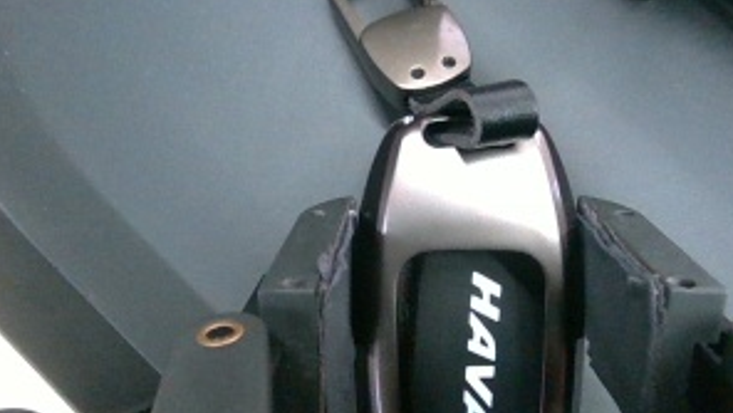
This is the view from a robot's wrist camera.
1. Estimate depth: the key fob located at <469, 322>. Measure in millimeters.
Roughly 81 millimetres.
2. What depth would a depth sensor at the camera report for pixel <442, 248> in millimeters?
Roughly 81 millimetres.
3. If I drew a straight line from the key fob located at <469, 322> to pixel <13, 199>, how long would it be in millimeters?
Roughly 107 millimetres.
4. Can you measure pixel <580, 317> to pixel <273, 137> in millimeters?
Roughly 78 millimetres.
5. Pixel <580, 317> — depth in millimeters?
Roughly 83 millimetres.
6. how far past pixel <479, 127> is pixel <13, 199>, depth-wise
Measure in millimeters.
Roughly 52 millimetres.
